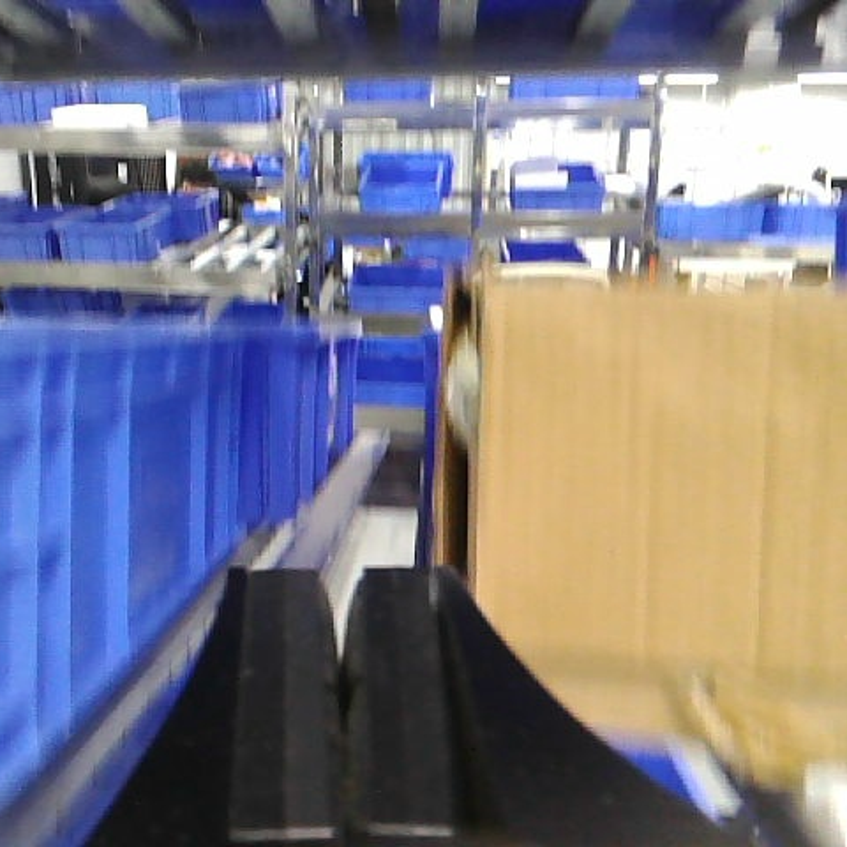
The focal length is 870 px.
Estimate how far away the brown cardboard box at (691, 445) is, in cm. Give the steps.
True size ≈ 14.9 cm
Endpoints: (681, 676), (699, 297)
Size in pixels = sqrt((699 - 681)^2 + (676 - 297)^2) = 379 px
Distance = focal length * true size / size in pixels = 870 * 14.9 / 379 = 34.2 cm
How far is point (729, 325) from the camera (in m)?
0.336
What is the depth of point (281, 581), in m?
0.109
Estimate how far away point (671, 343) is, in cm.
34.1
